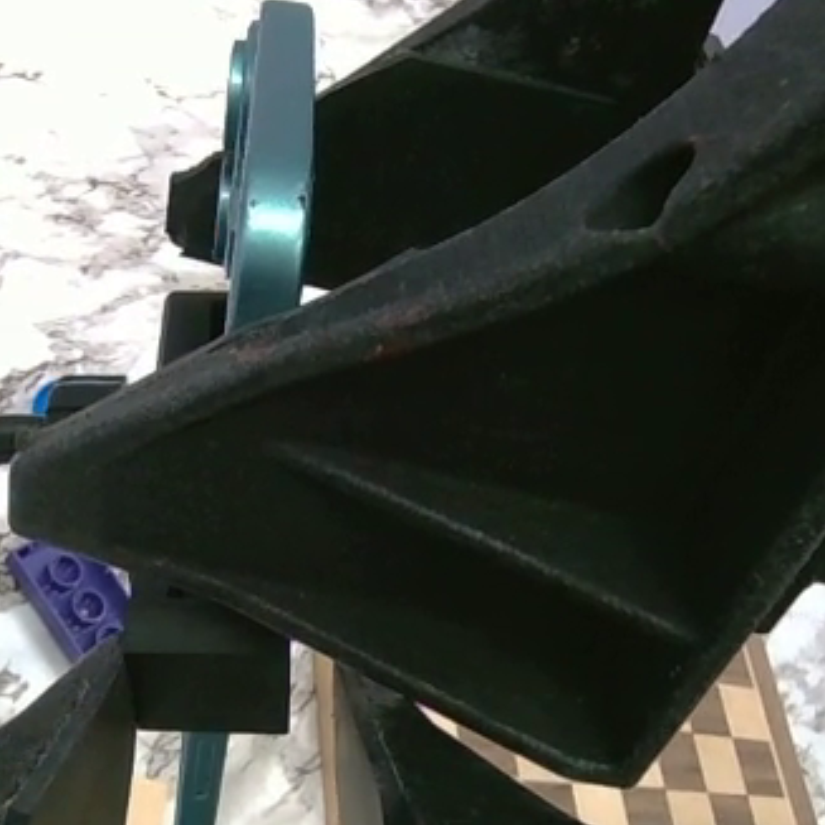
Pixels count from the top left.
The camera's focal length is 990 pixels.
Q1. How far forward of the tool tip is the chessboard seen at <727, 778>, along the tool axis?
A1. 14.4 cm

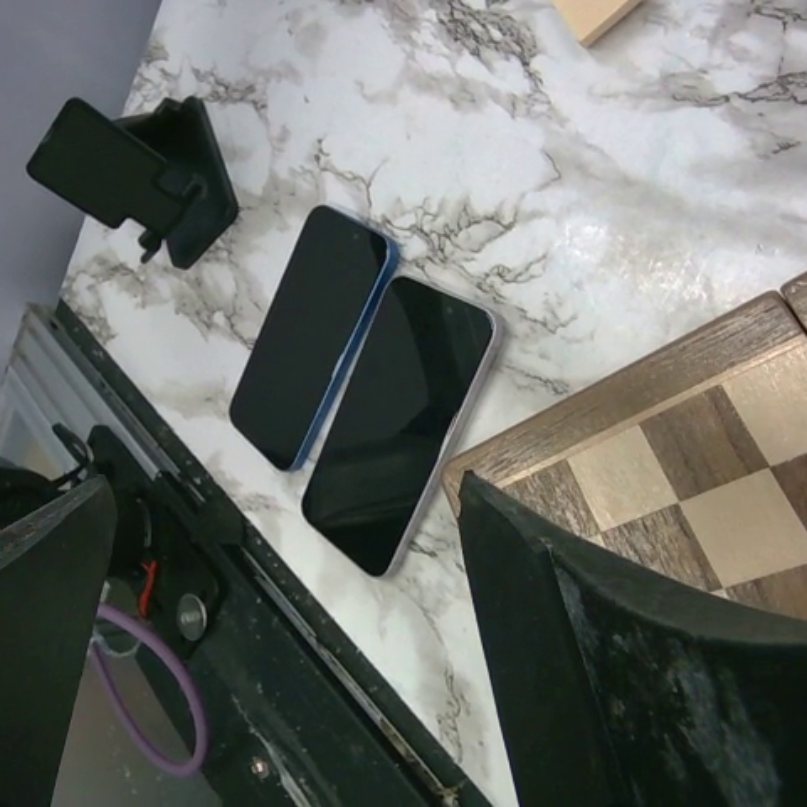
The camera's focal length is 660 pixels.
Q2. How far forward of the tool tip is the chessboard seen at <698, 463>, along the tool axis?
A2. 4.8 cm

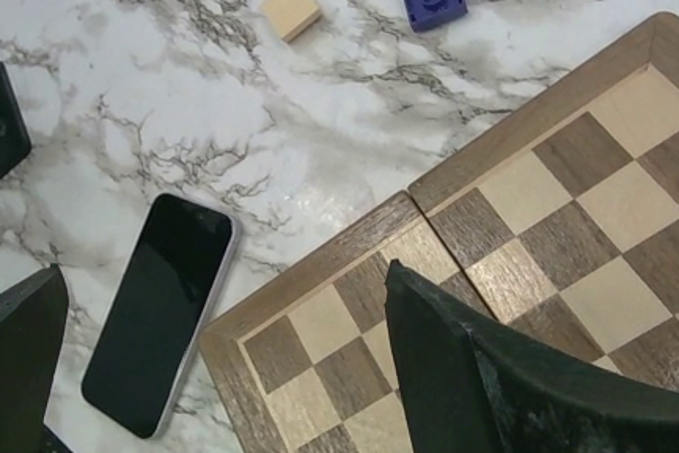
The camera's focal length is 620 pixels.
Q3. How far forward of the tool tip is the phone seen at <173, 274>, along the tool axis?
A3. 13.6 cm

